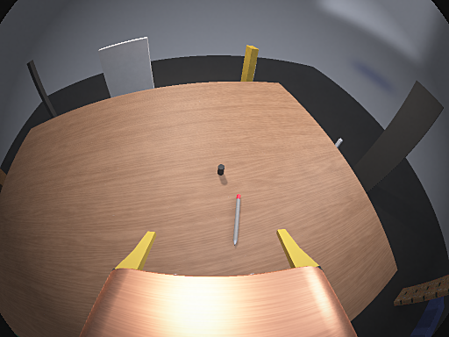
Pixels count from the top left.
How far must the end effector move forward until its tips are level with the cap?
=> The remaining forward travel before the fingers are even with the cap is 347 millimetres.
How far must the end effector move forward until its tips are level with the spot at (202,264)?
=> Along where the gripper points, the separation between its tips and the spot at (202,264) is 159 millimetres.
What would it take, sideways and vertically, for the arm to point at the spot at (186,268)?
=> Lining the jaws up with the spot at (186,268) requires a translation of 76 millimetres left and 237 millimetres down.
Measure how far the pen is from the gripper's fingertips.
=> Measured at the fingertips, my distance to the pen is 299 millimetres.
Before grasping, in my camera's picture, do I need to go up or down to point straight at the spot at (202,264)?
=> Judging by the wrist camera, the tool tip reaches alignment with the spot at (202,264) by moving down.
sideways move needed to align with the cap?
=> Lining my fingers up with the cap takes a sideways move of 7 millimetres right.
